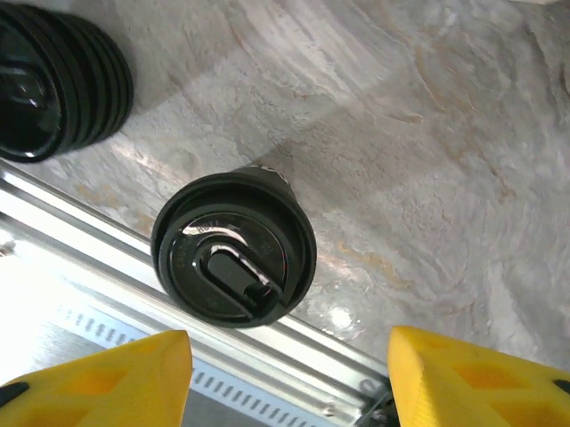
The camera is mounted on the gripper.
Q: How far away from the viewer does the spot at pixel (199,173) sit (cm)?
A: 29cm
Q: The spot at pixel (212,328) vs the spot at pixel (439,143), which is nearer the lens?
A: the spot at pixel (439,143)
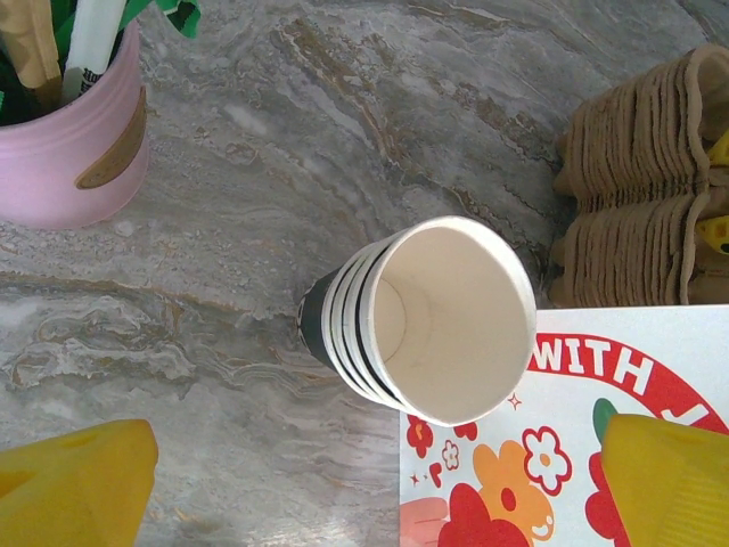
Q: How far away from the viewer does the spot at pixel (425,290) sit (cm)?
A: 27cm
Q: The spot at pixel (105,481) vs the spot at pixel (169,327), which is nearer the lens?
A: the spot at pixel (105,481)
